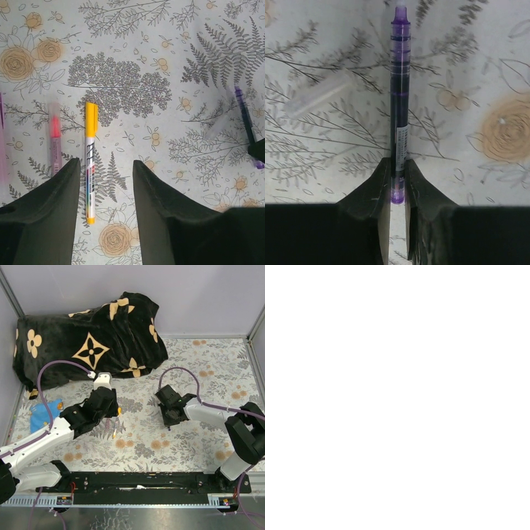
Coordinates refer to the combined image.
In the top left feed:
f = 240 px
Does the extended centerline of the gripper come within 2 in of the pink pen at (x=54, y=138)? no
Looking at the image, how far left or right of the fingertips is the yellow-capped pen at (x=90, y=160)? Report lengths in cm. 2.3 cm left
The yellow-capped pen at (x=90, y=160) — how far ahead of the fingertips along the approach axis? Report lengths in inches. 2.9 in
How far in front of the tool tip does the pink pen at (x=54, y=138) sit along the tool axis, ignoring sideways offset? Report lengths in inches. 3.4 in
